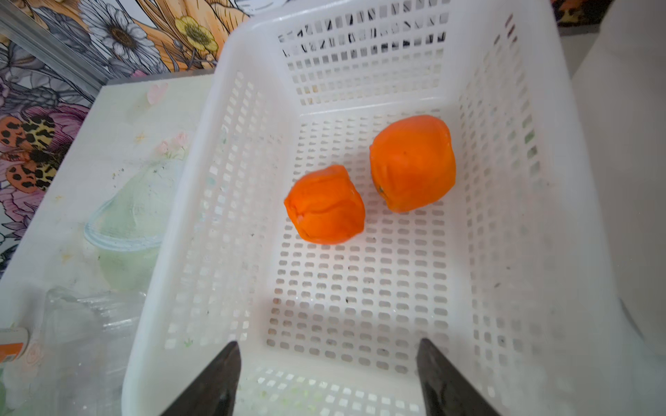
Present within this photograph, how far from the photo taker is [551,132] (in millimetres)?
134

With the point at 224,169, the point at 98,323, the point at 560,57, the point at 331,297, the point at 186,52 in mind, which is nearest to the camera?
the point at 560,57

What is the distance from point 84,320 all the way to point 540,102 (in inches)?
21.43

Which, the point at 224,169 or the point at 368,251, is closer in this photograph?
the point at 224,169

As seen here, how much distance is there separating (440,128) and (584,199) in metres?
0.097

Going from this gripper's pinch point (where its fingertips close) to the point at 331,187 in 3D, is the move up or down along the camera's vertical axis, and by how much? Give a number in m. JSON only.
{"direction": "up", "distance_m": 0.073}

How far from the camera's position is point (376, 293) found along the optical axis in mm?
226

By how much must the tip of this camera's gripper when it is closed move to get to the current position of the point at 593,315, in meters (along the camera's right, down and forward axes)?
(0.121, -0.008, 0.011)

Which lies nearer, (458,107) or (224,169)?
(224,169)

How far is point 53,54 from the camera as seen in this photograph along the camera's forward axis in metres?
0.473

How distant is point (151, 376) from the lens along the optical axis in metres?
0.158

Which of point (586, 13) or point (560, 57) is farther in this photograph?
point (586, 13)

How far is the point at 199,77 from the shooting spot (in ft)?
1.403

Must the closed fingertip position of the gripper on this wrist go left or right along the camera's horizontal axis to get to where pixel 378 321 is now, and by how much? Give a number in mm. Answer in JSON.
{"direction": "right", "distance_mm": 48}

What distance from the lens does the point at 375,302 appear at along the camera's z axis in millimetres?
224

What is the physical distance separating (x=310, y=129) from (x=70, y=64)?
23.14 inches

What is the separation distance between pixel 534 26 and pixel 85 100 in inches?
31.28

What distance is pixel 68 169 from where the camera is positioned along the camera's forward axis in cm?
45.6

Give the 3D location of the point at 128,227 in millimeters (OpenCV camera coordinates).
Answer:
(-305, 16, 359)

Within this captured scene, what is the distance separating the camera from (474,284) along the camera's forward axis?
0.202m

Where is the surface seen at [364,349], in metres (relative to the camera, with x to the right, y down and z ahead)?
(0.035, 0.115, 0.217)

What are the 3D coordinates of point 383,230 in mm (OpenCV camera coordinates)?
(59, 14, 242)

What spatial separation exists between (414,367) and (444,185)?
147 millimetres

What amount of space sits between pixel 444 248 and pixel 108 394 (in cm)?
42.0

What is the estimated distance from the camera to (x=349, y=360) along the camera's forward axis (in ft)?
0.719

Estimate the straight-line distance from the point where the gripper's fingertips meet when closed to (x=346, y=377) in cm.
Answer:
14.9

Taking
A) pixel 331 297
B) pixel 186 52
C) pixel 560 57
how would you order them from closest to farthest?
pixel 560 57 → pixel 331 297 → pixel 186 52
